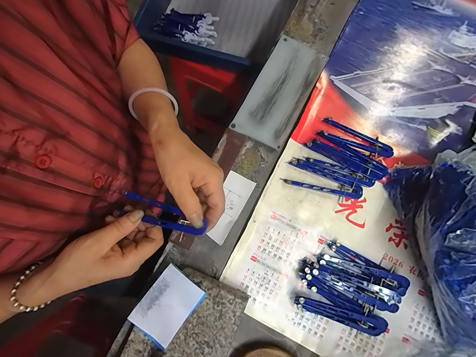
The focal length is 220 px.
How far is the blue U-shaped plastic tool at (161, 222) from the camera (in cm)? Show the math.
Edge pixels: (121, 193), (207, 221)
True size across the line of sight ≈ 10.9 cm
Size in pixels = √((207 - 121)² + (221 - 193)²) = 90 px
Depth = focal length · true size / size in pixels = 220 · 10.9 / 90 = 26.6 cm
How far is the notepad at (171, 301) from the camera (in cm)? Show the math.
Edge pixels: (189, 279), (145, 334)
True size across the line of sight ≈ 9.6 cm
Size in pixels = √((189 - 145)² + (334 - 279)²) = 70 px
Depth = focal length · true size / size in pixels = 220 · 9.6 / 70 = 30.2 cm
